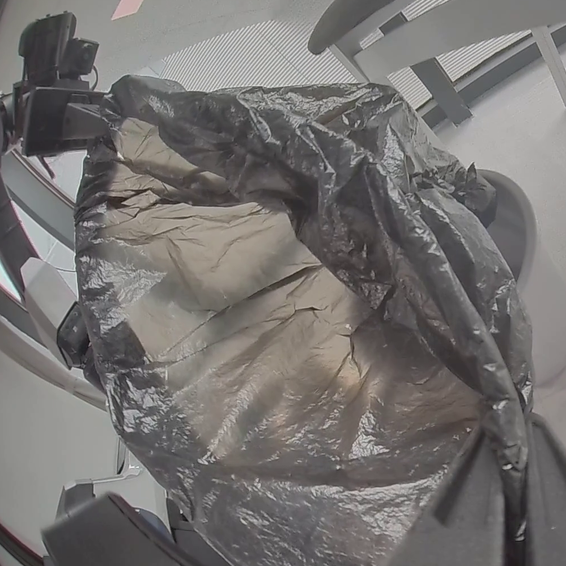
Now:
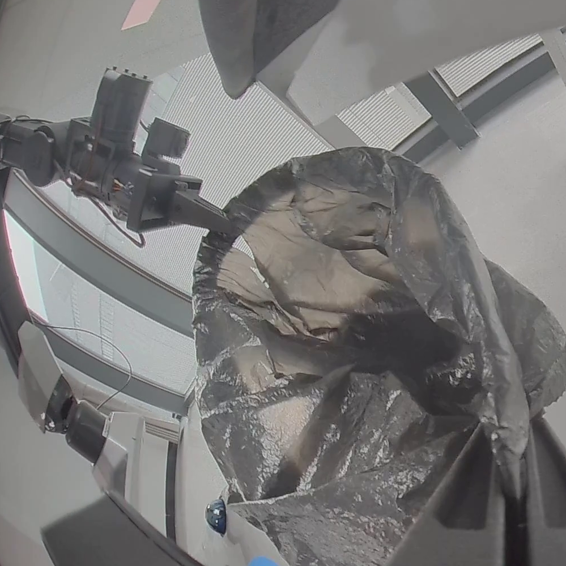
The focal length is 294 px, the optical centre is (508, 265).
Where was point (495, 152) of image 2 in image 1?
[488, 127]
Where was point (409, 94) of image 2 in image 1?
[414, 77]
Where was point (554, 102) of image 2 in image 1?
[537, 86]
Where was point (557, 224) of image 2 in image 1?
[543, 178]
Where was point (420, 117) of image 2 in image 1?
[422, 96]
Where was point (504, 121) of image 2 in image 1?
[495, 102]
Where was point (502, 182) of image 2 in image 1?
[495, 150]
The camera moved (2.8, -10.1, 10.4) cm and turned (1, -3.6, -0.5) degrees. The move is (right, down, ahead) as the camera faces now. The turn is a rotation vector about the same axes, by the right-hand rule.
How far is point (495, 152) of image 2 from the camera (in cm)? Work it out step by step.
Match in image 1: (488, 127)
Lens distortion: too large to triangulate
Depth: about 68.4 cm
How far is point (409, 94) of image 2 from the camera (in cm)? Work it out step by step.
Match in image 1: (414, 77)
Lens distortion: too large to triangulate
Depth: about 77.3 cm
